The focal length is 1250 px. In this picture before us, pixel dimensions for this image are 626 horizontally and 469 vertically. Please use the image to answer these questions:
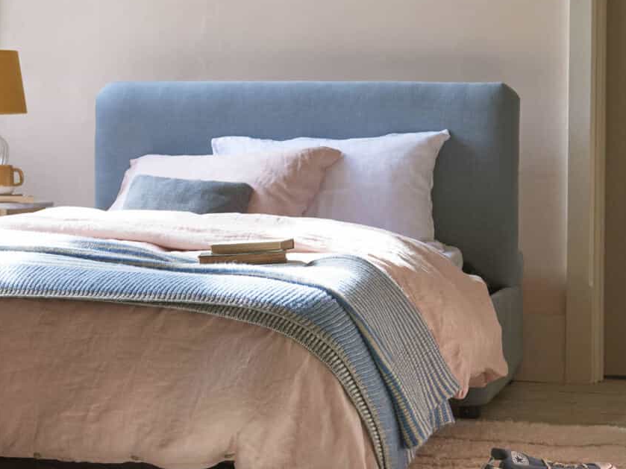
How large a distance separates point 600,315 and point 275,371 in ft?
7.64

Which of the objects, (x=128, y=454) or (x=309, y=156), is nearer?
(x=128, y=454)

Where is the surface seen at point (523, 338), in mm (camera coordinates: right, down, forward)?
(786, 390, 4699)

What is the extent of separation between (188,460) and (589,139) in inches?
94.5

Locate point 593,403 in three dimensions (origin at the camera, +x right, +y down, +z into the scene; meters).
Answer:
(0.94, 0.57, 4.25)

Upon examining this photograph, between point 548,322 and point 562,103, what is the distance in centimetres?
82

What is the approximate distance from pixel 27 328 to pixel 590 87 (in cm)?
249

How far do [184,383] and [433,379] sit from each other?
0.74 m

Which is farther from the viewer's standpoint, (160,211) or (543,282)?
(543,282)

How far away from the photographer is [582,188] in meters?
4.58

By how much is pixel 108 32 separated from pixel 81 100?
1.00ft

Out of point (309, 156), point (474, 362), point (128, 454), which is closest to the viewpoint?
point (128, 454)

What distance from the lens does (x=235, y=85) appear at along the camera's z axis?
4757 millimetres

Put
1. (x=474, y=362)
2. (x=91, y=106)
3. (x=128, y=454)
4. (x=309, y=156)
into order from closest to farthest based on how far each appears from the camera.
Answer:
(x=128, y=454) → (x=474, y=362) → (x=309, y=156) → (x=91, y=106)

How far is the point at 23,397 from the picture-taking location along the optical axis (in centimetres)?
279

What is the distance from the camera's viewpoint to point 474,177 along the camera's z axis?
450cm

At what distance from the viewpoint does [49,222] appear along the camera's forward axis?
358cm

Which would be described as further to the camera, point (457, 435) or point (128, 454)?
point (457, 435)

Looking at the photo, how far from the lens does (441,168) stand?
179 inches

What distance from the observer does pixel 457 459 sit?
3335 millimetres

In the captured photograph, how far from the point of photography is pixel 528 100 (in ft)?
15.4

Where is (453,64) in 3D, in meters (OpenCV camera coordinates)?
(0.53, -0.65, 4.76)

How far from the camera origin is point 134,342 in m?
2.76
